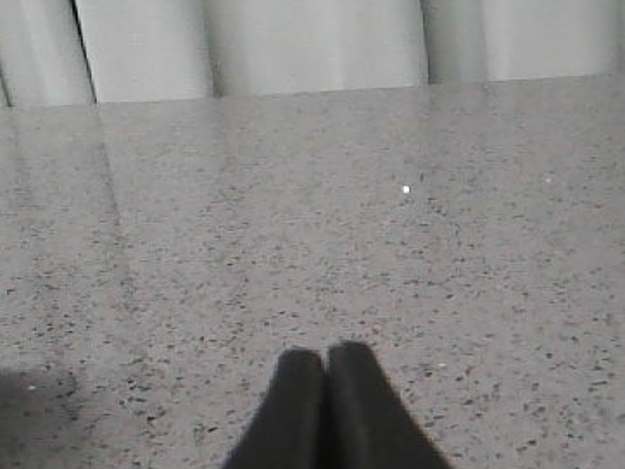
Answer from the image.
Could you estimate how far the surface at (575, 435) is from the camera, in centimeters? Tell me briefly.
25.4 centimetres from the camera.
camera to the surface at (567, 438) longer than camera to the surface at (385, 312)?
No.
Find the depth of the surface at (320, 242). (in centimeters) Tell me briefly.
Close to 39.3 centimetres.
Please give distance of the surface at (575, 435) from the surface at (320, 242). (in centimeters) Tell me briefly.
The distance is about 16.7 centimetres.
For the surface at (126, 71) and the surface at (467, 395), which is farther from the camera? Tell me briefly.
the surface at (126, 71)
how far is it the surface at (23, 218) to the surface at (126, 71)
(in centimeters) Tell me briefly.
About 22.8 centimetres, straight-line.
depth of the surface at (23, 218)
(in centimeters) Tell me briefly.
Around 46.2 centimetres.
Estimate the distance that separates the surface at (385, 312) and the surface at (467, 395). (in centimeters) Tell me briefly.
About 6.0 centimetres apart.
